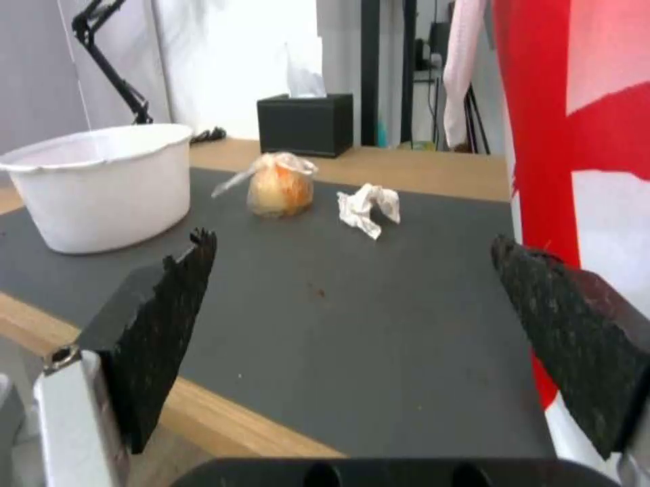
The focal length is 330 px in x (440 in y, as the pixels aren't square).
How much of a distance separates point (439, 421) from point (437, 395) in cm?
1.8

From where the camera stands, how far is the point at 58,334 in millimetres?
305

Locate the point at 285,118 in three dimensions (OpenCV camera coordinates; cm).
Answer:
(-9.6, -22.3, 76.2)

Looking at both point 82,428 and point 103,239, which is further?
point 103,239

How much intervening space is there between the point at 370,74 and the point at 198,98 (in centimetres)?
53.7

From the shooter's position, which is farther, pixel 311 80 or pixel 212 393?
pixel 311 80

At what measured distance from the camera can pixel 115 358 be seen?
0.230 ft

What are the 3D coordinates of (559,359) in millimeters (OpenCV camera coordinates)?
(63, 23, 89)

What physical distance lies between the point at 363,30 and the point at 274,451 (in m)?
0.855

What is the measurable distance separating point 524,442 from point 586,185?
5.08 inches

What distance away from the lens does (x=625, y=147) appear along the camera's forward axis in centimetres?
13.2

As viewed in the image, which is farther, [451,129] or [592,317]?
[451,129]

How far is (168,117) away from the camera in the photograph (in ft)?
3.545

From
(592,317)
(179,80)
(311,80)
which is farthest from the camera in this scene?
(179,80)

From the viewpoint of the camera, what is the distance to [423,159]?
2.309 ft

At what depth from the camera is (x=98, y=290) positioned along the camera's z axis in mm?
356

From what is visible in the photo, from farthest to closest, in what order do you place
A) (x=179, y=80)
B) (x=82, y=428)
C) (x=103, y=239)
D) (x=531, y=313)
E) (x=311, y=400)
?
(x=179, y=80) > (x=103, y=239) > (x=311, y=400) > (x=531, y=313) > (x=82, y=428)

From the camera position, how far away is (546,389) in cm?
19.4

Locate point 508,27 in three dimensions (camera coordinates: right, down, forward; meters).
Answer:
(0.106, -0.096, 0.190)

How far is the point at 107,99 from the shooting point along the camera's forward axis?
1.144m

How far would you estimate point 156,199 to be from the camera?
0.430 m

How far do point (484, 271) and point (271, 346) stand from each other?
23.4cm

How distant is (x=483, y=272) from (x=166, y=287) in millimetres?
341
